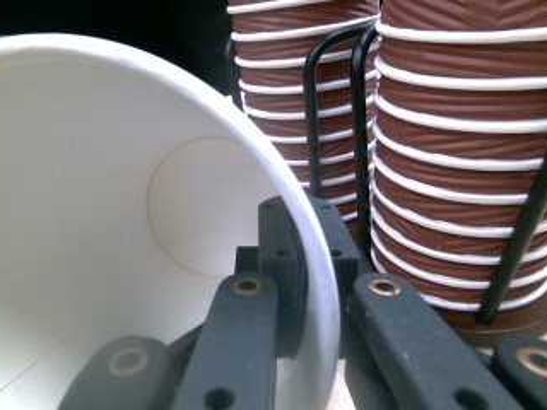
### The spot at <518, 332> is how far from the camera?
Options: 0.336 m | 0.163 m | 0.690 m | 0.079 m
0.163 m

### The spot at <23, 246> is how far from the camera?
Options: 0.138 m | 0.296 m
0.138 m

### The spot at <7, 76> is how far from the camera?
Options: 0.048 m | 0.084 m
0.084 m

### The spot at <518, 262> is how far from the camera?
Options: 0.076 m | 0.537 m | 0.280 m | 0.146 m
0.146 m

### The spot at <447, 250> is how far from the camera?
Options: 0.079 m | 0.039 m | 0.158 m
0.158 m

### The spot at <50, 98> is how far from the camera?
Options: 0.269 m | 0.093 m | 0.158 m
0.093 m

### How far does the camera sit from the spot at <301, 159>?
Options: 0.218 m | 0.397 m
0.218 m

